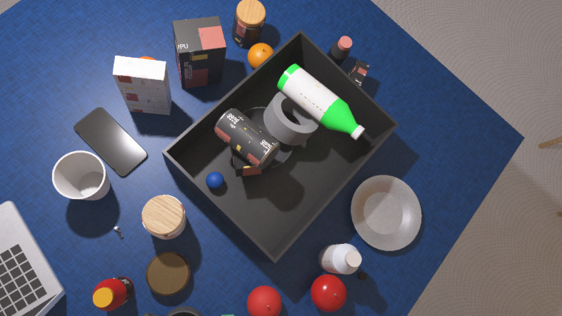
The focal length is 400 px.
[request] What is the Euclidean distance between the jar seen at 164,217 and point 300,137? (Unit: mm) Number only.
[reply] 320
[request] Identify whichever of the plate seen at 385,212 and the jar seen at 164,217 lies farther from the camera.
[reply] plate
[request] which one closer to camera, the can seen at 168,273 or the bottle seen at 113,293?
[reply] bottle
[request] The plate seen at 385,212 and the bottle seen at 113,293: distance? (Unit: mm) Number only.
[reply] 603
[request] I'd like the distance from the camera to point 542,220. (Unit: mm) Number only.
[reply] 2130
